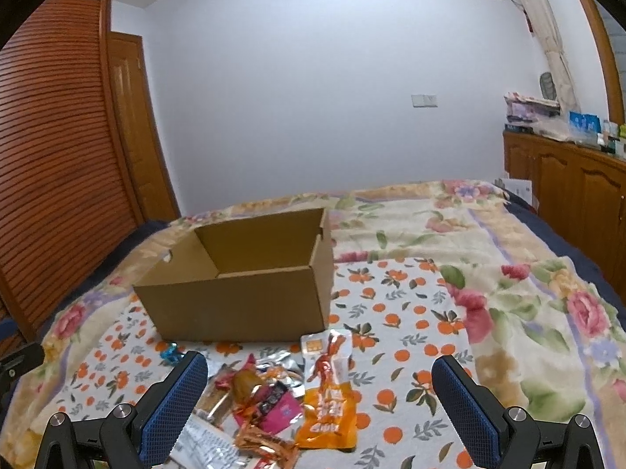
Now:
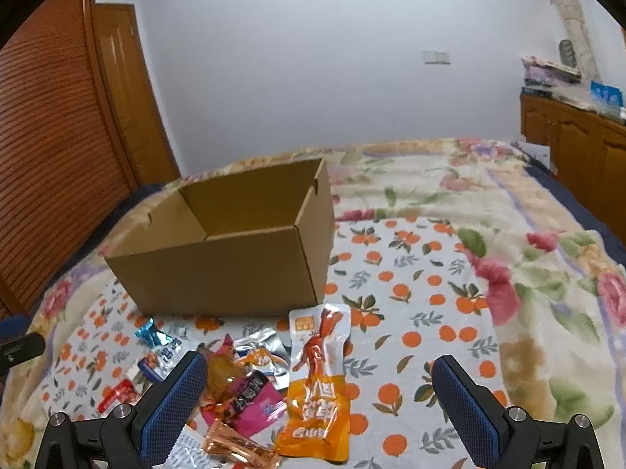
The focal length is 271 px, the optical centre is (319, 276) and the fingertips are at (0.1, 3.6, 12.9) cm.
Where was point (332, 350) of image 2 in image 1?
[338, 364]
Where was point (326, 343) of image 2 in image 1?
[333, 360]
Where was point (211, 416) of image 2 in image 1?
[240, 419]
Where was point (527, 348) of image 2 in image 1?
[500, 359]
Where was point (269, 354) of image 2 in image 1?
[285, 370]
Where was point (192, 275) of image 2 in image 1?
[219, 305]
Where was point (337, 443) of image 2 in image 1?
[346, 434]
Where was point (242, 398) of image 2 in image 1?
[267, 403]
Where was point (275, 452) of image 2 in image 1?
[295, 446]
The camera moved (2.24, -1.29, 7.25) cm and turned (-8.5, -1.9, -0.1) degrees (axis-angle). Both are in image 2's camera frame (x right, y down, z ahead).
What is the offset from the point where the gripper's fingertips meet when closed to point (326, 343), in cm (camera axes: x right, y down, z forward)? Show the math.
Same point in image 1: (333, 360)
Lens distortion: small
Without the rotation = (333, 360) rotated by (8.5, 1.9, 0.1) degrees = (341, 318)
Shift in y = 318 - 343 = -25 px
Pixels from centre = 318 - 276 = 42 px
Depth = (focal length × move down - pixels from centre × move ahead) / shift = (271 × (-1.29) - 42 × 7.25) / (-25) = (-349.59 - 304.5) / (-25) = -654.09 / (-25) = 26.2 cm
Right of the camera = (x - centre x) × depth / focal length = (326 - 319) × 26.2 / 271 = 0.7 cm
Down from the camera = (y - centre y) × depth / focal length = (343 - 276) × 26.2 / 271 = 6.5 cm
Offset = (right, down, depth) - fingertips = (0.7, 6.5, 26.2) - (0.1, 3.6, 12.9) = (0.6, 2.9, 13.3) cm
Between the fingers? no
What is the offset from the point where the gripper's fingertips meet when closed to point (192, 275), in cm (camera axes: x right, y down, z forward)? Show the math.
Same point in image 1: (219, 305)
Lens distortion: too large to triangulate
Estimated depth ≈ 29.8 cm
Right of the camera ≈ -15.2 cm
Down from the camera ≈ -0.2 cm
Offset = (right, down, depth) - fingertips = (-15.2, -0.2, 29.8) - (0.1, 3.6, 12.9) = (-15.3, -3.8, 16.9) cm
Between the fingers? no
